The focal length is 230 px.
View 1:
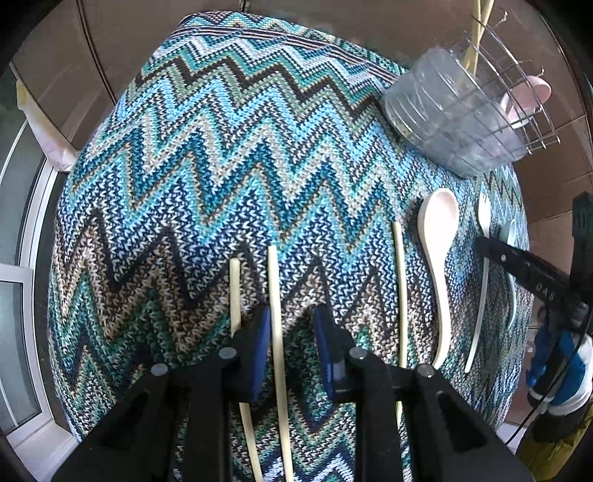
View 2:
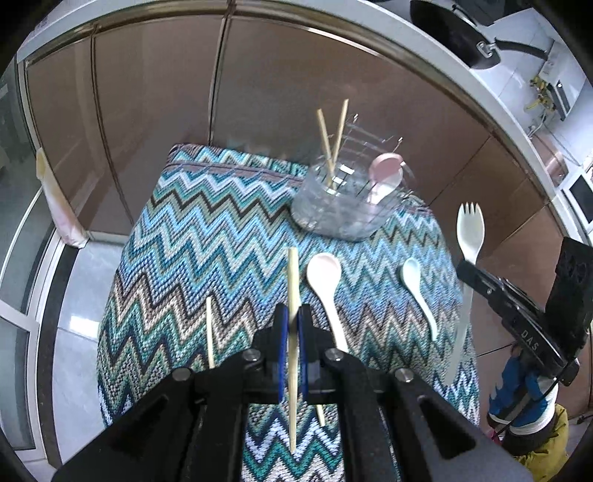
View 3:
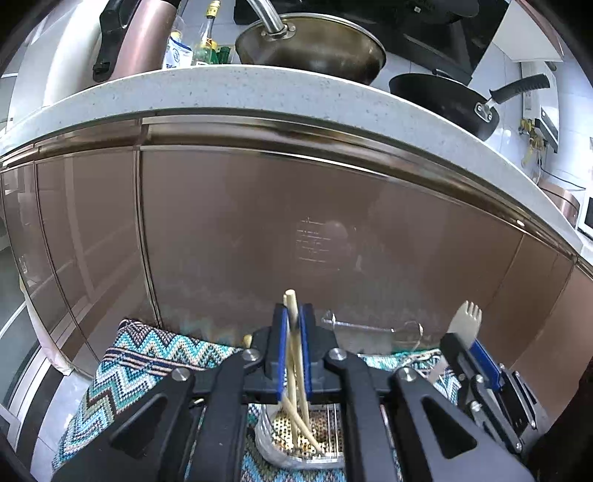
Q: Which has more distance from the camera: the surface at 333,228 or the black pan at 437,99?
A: The black pan at 437,99.
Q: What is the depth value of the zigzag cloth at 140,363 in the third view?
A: Around 9 in.
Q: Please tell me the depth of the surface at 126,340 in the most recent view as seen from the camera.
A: Around 10 in.
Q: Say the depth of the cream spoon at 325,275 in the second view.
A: Around 12 in.
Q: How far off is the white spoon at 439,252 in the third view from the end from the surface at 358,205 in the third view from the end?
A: Around 3 in.
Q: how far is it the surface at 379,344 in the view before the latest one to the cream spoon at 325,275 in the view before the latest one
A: Around 5 in.
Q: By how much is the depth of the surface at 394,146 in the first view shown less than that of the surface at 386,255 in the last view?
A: 3 in.
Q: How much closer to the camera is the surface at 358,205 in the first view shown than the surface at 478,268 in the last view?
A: 4 in.
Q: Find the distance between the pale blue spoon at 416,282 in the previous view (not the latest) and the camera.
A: Around 14 in.
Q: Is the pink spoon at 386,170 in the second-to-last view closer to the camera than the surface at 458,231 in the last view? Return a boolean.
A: False
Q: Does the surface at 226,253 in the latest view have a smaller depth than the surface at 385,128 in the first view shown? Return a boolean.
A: False
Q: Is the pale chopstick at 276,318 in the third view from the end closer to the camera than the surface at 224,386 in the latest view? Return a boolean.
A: False
